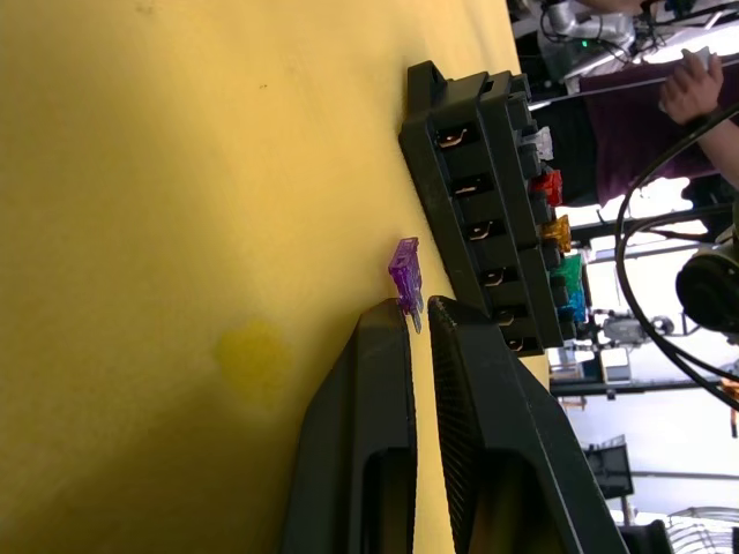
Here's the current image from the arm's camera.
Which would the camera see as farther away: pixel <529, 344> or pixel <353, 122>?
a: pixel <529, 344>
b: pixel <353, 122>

a

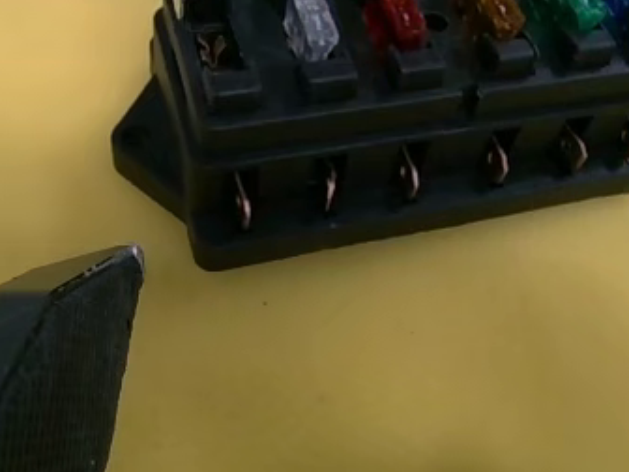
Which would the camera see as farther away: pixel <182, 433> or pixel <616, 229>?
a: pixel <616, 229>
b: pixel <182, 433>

a

